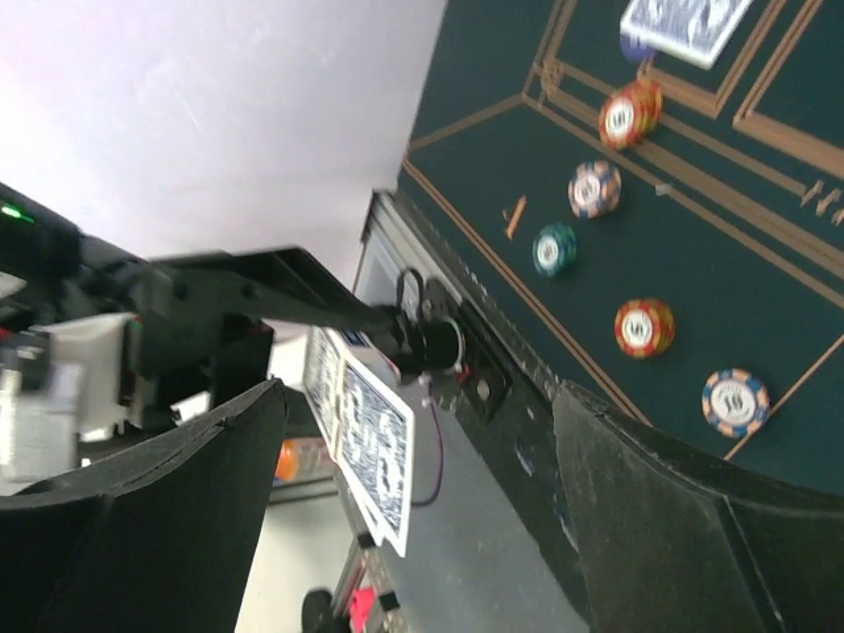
Swinging the camera left or right would put the teal chip at (555, 244) closer to the centre of view. Which is it? Answer: right
If this image had been mistakenly mirrored left-to-right, on which side of the teal chip at (555, 244) would the card at (690, 29) appear, left or right? Answer: left
